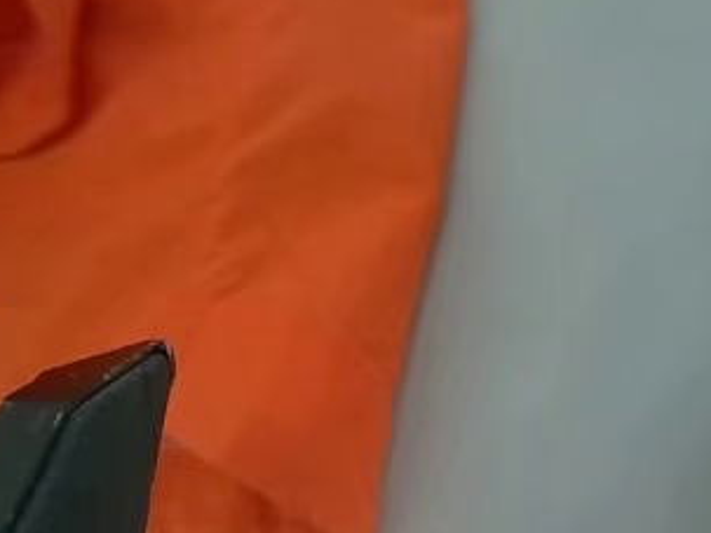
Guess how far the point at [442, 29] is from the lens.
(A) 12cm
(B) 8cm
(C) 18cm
(C) 18cm
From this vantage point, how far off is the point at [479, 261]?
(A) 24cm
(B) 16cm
(B) 16cm
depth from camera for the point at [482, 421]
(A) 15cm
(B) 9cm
(A) 15cm
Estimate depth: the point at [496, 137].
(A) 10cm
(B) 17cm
(B) 17cm
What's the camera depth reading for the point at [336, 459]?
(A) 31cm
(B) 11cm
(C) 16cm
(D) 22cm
(C) 16cm
